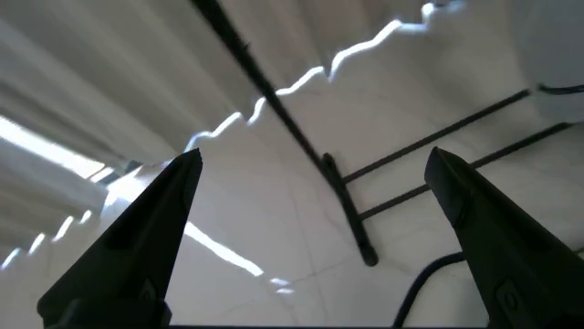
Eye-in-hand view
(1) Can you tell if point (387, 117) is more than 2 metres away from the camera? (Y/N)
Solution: N.
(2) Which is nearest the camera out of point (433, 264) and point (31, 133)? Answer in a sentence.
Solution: Of point (433, 264) and point (31, 133), the shallower in depth is point (433, 264).
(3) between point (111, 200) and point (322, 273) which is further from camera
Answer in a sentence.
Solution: Between point (111, 200) and point (322, 273), the one lying at greater depth is point (111, 200).
